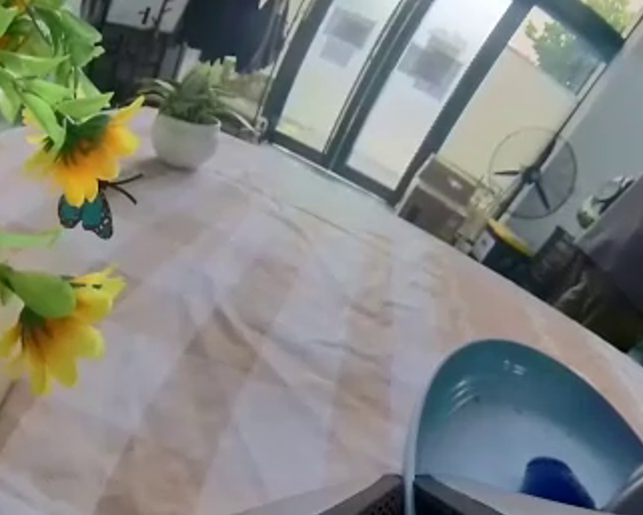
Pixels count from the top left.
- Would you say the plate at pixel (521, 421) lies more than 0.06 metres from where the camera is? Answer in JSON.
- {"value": true}
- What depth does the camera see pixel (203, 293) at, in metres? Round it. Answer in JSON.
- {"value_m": 0.17}
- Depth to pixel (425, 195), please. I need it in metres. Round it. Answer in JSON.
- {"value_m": 2.29}
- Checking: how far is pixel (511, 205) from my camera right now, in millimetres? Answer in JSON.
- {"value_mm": 2545}
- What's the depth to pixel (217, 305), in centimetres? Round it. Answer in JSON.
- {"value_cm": 16}
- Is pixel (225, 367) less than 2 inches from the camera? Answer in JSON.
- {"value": false}
